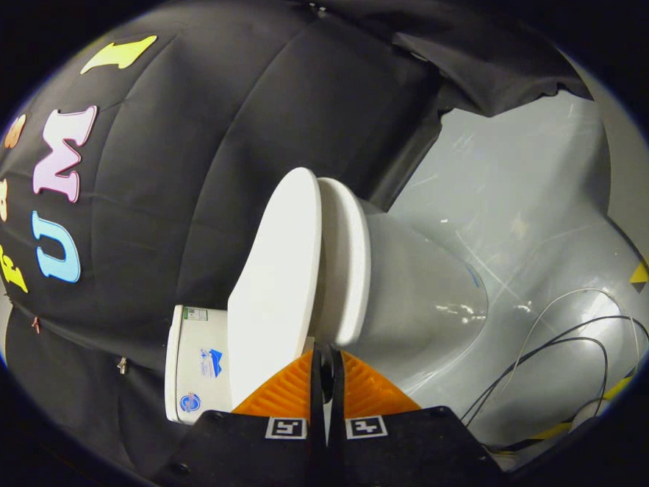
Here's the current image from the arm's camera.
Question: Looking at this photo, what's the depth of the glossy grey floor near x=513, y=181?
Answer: 18.3 inches.

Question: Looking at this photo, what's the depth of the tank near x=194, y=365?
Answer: 16.1 inches.

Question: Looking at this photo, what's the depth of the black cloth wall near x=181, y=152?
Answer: 22.8 inches.

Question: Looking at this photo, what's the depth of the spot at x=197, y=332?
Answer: 19.5 inches.

